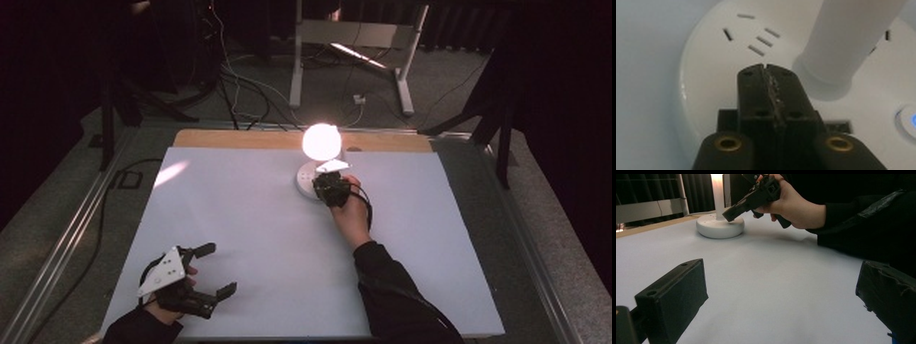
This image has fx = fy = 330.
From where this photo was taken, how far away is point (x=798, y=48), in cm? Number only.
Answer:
14.0
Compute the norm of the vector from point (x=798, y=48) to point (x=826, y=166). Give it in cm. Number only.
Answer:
8.1
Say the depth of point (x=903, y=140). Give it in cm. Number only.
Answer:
12.6
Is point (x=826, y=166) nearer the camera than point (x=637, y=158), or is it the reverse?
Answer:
point (x=826, y=166)
